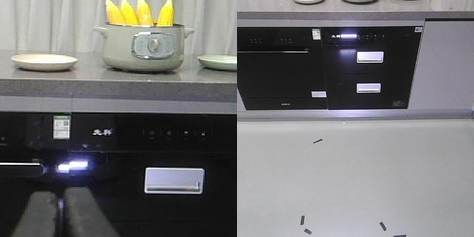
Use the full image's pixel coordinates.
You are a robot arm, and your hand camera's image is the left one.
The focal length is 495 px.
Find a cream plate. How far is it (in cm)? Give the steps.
Position in the image: (43, 62)
Endpoints: (13, 62), (75, 62)
Size in the image = 75 - 13 = 62 px
Real size ≈ 18.0 cm
Depth = focal length × real size / size in the image = 495 × 18.0 / 62 = 143.7 cm
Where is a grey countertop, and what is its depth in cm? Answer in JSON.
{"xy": [69, 75], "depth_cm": 129.5}
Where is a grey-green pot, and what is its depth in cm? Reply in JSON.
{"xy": [144, 47], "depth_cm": 137.7}
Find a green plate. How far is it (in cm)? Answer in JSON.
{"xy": [229, 62], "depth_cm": 149.7}
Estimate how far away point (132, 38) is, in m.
1.389
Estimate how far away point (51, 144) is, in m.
1.268
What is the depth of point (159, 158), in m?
1.300
